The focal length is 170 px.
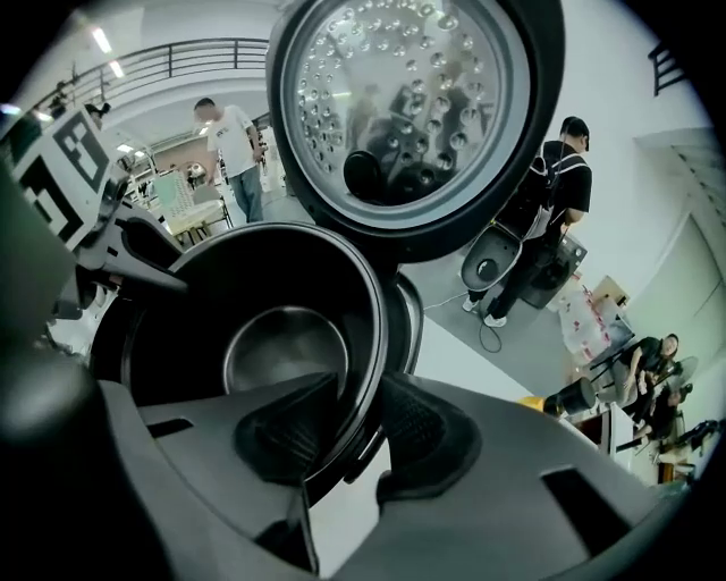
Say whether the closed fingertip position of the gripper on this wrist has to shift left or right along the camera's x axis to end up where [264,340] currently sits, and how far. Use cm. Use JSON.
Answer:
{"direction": "left", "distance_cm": 9.8}

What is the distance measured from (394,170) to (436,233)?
2.53 inches

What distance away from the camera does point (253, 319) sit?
179 mm

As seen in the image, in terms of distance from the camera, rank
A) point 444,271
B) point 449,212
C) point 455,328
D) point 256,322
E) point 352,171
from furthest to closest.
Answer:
point 444,271 → point 455,328 → point 256,322 → point 352,171 → point 449,212

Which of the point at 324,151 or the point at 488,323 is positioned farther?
the point at 488,323

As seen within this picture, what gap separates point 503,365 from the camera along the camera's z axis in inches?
40.45

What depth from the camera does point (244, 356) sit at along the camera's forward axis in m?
0.158

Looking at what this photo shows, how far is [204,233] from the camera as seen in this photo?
1061mm

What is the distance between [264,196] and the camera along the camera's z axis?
3395 mm

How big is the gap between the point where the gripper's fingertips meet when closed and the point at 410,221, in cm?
12.0

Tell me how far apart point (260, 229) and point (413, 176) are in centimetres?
14.6

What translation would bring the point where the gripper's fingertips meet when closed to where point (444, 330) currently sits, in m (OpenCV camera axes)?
(0.192, 0.046, 0.246)

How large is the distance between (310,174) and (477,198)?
179 mm

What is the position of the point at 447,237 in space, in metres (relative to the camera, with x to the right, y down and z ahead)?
(0.063, -0.035, 0.115)

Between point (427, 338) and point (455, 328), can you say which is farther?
point (455, 328)

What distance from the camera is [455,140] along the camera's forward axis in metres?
0.082

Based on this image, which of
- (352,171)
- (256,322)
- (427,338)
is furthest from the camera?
(427,338)

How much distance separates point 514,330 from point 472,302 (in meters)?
0.532

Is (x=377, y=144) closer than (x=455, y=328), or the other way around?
(x=377, y=144)

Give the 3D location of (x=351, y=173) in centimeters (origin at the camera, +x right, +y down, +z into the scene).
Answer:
(-1.0, -11.1, 15.0)

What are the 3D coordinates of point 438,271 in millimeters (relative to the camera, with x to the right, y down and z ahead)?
(826, -154, 1725)

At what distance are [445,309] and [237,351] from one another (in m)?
1.505

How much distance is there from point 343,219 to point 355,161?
61 millimetres

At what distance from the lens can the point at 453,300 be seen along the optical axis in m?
1.454

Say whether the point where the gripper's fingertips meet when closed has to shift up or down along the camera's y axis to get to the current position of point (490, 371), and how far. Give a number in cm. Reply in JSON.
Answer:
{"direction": "down", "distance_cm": 12.6}

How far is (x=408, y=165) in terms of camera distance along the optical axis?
4.56 inches

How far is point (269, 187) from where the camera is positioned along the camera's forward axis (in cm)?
382.1
